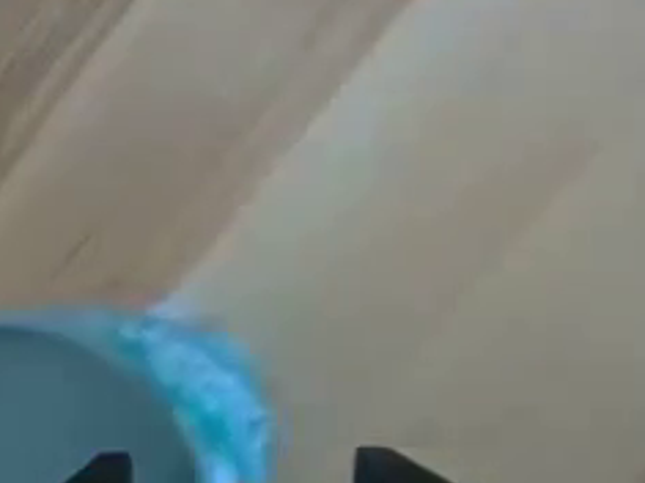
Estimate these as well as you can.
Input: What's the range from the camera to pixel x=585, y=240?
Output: 19.1 centimeters
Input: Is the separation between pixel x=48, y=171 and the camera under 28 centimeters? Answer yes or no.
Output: Yes
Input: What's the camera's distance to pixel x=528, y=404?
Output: 19.1 centimeters
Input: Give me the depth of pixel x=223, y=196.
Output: 19.3 centimeters
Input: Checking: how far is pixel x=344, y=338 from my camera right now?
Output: 19.2 centimeters
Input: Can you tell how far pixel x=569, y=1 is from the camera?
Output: 19.2 centimeters
